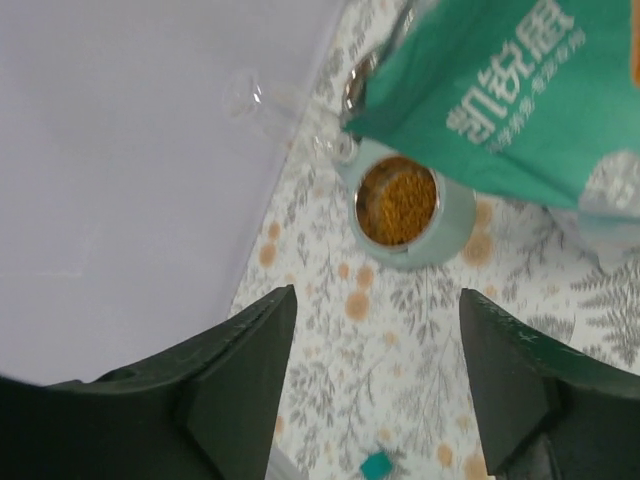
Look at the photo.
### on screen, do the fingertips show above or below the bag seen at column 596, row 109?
below

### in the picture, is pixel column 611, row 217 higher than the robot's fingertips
yes

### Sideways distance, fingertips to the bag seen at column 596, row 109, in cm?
right 10.0 centimeters

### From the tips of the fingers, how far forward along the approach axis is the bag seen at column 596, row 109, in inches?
3.6 inches

